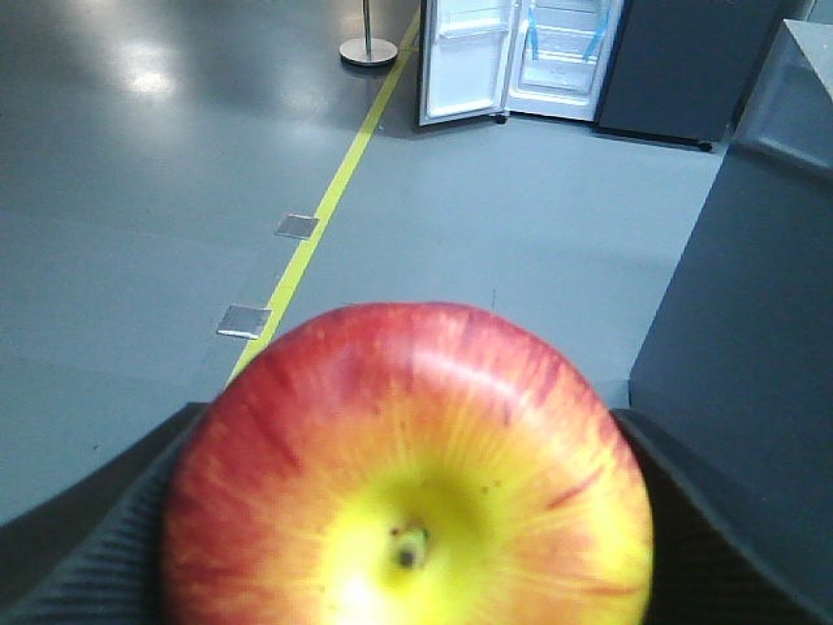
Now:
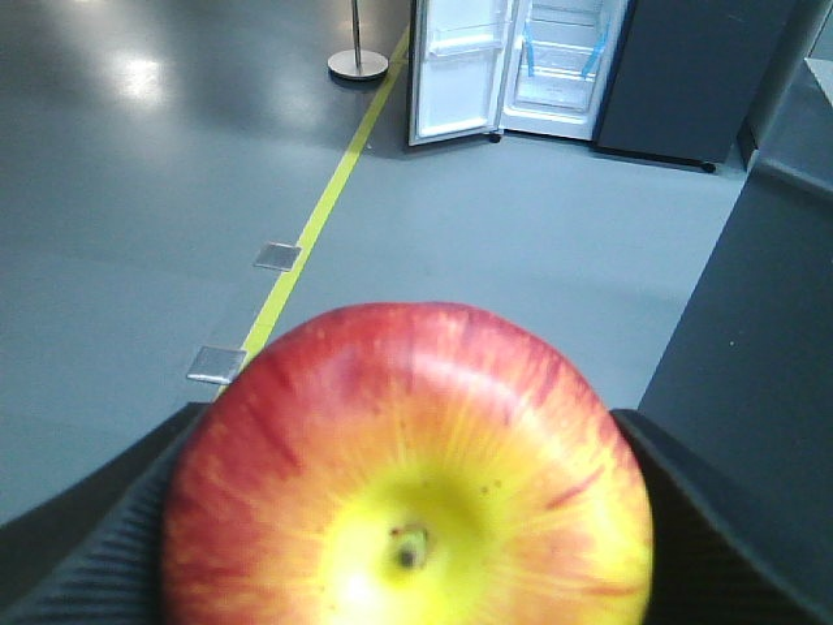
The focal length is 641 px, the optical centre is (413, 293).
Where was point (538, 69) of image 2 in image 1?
[542, 53]
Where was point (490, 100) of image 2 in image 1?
[496, 83]
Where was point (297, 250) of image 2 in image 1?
[315, 221]
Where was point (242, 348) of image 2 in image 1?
[267, 307]
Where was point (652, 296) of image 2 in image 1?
[651, 262]
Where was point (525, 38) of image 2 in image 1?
[529, 22]
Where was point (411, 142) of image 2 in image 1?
[421, 122]
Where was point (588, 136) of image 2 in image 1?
[590, 117]
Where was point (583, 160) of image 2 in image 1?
[585, 140]
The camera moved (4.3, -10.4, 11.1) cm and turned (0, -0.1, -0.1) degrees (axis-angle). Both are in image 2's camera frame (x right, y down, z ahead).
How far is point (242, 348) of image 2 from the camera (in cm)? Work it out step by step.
Same point in image 1: (267, 307)
Lens distortion: small
With the camera's turn undone = (267, 307) rotated by (0, 0.1, 0.1) degrees = (268, 307)
Shift in y = 307 - 348 = -41 px
Pixels from centre = 307 - 293 = 14 px
Depth = (focal length * move down - pixels from centre * move ahead) / shift = (641 * (-10.4) - 14 * 11.1) / (-41) = (-6666.4 - 155.4) / (-41) = -6821.8 / (-41) = 166.4 cm
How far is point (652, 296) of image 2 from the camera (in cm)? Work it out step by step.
Same point in image 1: (651, 262)
Lens distortion: small
With the camera's turn undone = (651, 262) rotated by (0, 0.1, 0.1) degrees = (652, 262)
Shift in y = 262 - 296 = -34 px
Pixels from centre = 262 - 293 = -31 px
Depth = (focal length * move down - pixels from centre * move ahead) / shift = (641 * (-10.4) - (-31) * 11.1) / (-34) = (-6666.4 - (-344.1)) / (-34) = -6322.3 / (-34) = 186.0 cm
